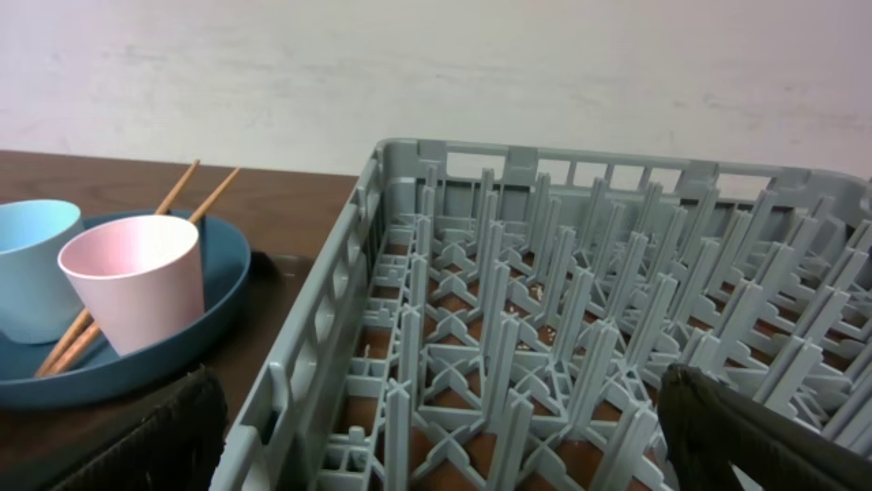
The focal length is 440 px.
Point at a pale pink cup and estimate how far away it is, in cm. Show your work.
Pixel: (128, 261)
Edges: (115, 221), (172, 334)
Apparent size = √((172 - 115)² + (334 - 221)²) = 127 px
Physical size ≈ 8.8 cm
Distance from the camera = focal length · physical size / apparent size = 440 · 8.8 / 127 = 30.5 cm
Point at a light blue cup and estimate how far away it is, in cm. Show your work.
Pixel: (41, 222)
Edges: (42, 201), (42, 343)
Apparent size = 343 - 201 = 142 px
Physical size ≈ 10.1 cm
Distance from the camera = focal length · physical size / apparent size = 440 · 10.1 / 142 = 31.3 cm
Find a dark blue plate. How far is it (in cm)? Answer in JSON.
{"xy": [104, 375], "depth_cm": 24.9}
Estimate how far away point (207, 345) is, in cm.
30.7
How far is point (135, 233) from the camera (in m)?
0.302
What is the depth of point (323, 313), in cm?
25.7
